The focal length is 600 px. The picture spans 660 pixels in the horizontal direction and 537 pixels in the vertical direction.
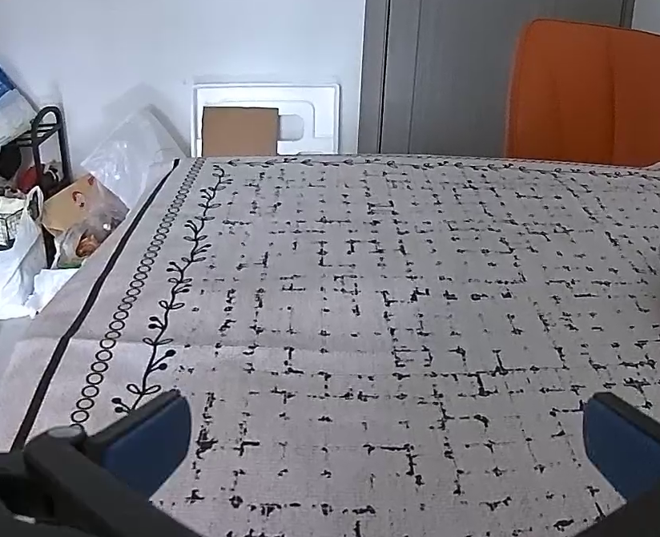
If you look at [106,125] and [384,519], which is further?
[106,125]

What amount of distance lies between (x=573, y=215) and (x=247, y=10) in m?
1.472

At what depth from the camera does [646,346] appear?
1.235 ft

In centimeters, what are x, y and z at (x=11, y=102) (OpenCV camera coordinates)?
(-105.6, -53.1, 170.2)

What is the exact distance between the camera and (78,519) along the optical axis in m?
0.076

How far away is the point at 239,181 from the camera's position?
24.35 inches

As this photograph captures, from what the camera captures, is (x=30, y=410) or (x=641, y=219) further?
(x=641, y=219)

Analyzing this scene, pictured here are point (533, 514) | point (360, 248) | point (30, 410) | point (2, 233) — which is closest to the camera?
point (533, 514)

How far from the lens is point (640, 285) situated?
446 mm

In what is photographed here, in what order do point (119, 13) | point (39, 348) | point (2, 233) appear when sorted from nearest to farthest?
1. point (39, 348)
2. point (2, 233)
3. point (119, 13)

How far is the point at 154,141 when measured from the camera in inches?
66.75

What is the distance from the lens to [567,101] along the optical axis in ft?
2.898

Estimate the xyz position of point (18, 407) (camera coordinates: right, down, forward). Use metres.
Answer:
(-0.189, 0.083, 0.317)

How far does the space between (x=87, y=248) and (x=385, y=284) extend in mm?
1551

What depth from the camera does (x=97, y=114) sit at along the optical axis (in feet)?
6.139

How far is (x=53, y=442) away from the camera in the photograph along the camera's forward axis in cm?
8.8

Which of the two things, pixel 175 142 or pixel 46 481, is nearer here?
pixel 46 481

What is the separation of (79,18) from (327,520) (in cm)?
190.2

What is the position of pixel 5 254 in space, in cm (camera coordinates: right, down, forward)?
(-95.9, -3.6, 156.8)

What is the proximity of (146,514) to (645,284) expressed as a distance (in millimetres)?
476

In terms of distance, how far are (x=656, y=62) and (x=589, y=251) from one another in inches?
25.79

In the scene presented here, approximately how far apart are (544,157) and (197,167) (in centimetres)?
52.6

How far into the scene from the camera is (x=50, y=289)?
161.2 centimetres
